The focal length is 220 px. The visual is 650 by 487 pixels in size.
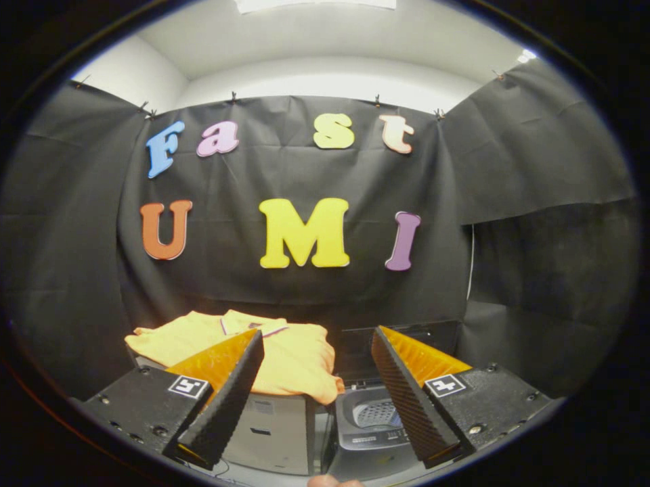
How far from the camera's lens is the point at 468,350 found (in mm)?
799

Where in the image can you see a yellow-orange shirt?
(288, 355)

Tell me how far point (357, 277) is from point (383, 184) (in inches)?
18.90

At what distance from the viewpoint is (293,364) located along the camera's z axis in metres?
0.327

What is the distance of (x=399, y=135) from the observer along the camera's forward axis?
3.057ft

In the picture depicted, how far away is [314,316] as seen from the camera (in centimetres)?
90.1

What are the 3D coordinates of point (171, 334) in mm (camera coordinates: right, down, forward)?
(-340, 231, 351)

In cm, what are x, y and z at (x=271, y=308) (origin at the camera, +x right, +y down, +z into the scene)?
(-23.0, 32.4, 88.8)

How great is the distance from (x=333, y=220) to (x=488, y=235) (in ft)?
2.450

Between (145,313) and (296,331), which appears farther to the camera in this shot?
(145,313)

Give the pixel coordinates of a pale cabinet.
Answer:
(271, 433)

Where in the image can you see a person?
(332,481)

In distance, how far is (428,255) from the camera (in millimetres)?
925

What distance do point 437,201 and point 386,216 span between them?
0.973 ft

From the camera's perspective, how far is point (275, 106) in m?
0.884

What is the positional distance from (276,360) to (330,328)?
0.621 m

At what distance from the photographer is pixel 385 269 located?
912 millimetres

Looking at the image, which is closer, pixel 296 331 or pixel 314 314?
pixel 296 331

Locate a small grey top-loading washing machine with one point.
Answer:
[372, 423]

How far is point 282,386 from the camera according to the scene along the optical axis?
257 millimetres
